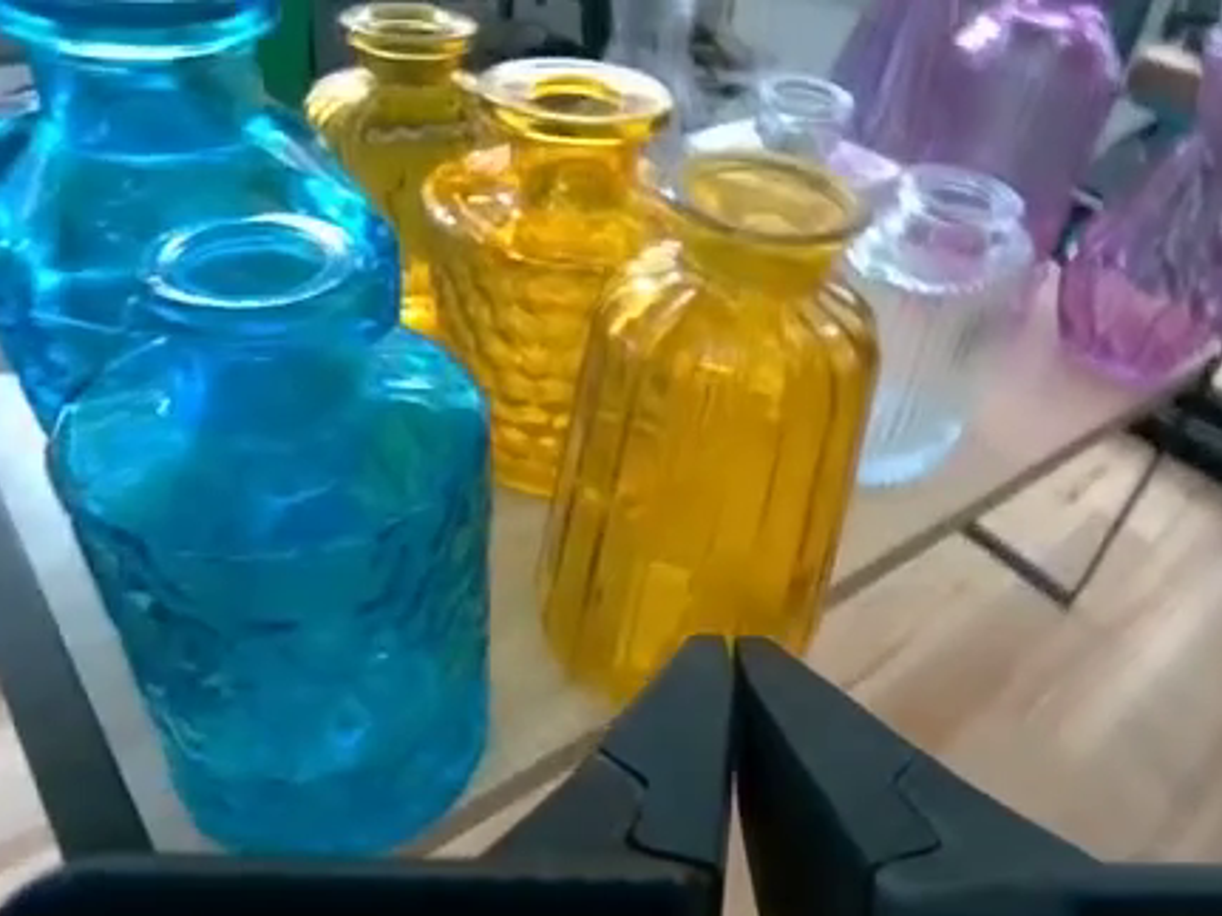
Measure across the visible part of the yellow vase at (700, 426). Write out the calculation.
Actual size: about 5.7 cm
Endpoints: (579, 398), (855, 462)
Apparent size = sqrt((855 - 579)^2 + (462 - 398)^2) = 283 px
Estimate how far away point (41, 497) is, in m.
0.231
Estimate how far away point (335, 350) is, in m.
0.124
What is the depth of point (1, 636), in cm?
20.1
